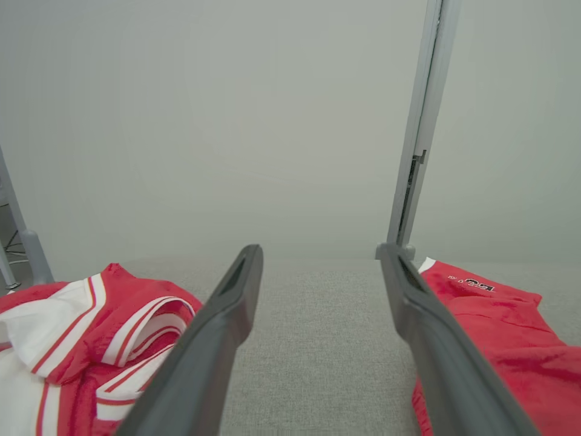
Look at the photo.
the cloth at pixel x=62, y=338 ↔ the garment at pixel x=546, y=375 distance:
38.6cm.
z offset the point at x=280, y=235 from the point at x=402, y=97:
15.7cm.
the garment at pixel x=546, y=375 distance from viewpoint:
21.3cm.
